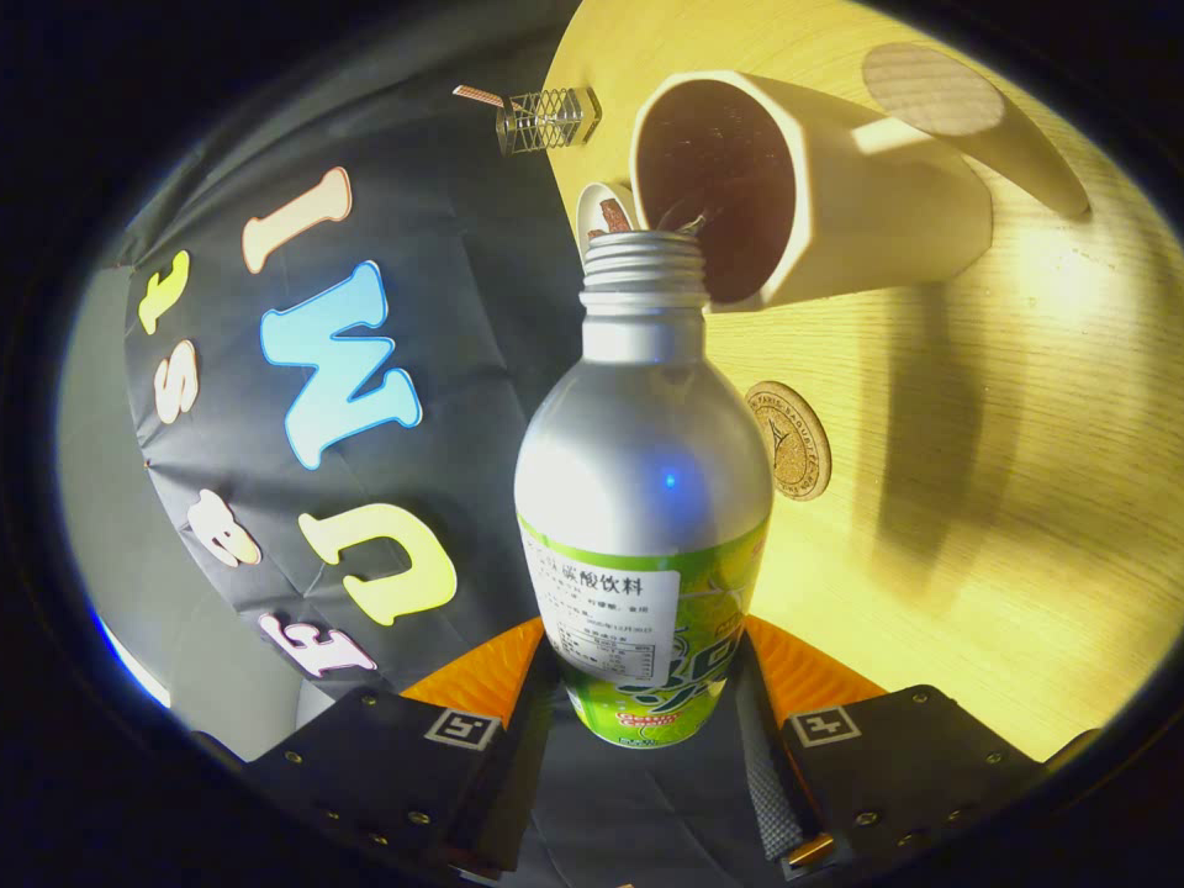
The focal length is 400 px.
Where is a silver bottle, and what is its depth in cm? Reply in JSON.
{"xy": [643, 472], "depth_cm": 7.6}
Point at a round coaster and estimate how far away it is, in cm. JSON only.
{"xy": [786, 417], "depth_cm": 27.3}
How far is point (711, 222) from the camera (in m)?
0.12
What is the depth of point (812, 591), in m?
0.33
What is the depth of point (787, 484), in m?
0.30
